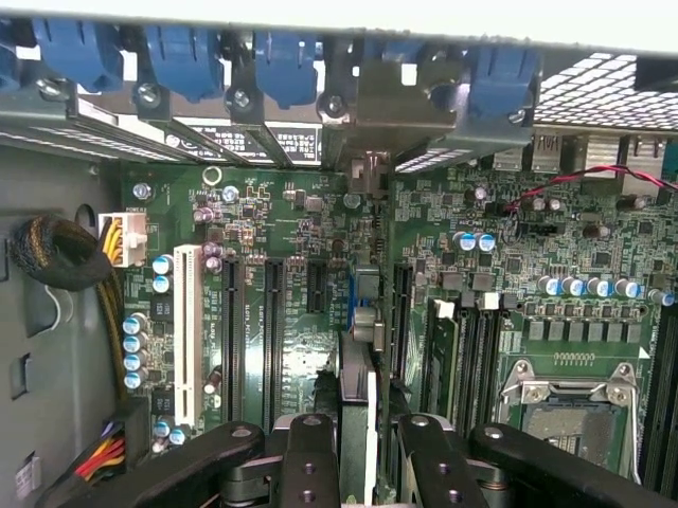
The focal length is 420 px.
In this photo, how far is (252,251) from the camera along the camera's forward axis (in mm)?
203

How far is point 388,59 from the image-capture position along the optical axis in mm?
86

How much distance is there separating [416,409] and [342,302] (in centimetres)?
6.8

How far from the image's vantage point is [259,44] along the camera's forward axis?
76 millimetres

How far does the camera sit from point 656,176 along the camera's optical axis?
6.98 inches

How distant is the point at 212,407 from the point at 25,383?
0.275 feet

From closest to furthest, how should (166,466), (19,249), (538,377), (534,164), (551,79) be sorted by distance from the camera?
(166,466)
(551,79)
(19,249)
(534,164)
(538,377)

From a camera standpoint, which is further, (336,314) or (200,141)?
(336,314)

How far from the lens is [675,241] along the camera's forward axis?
21.2cm

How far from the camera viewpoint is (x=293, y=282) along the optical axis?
205 mm

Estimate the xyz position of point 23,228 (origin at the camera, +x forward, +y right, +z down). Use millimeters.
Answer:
(140, -107, -10)

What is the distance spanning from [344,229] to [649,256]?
15.8 centimetres

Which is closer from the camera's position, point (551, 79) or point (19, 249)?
point (551, 79)

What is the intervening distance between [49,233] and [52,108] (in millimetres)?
70

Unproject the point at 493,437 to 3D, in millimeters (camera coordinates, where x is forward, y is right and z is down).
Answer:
(99, 37, 43)

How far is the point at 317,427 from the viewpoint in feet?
0.339

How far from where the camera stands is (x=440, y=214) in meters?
0.204

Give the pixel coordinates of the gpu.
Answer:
(360, 360)
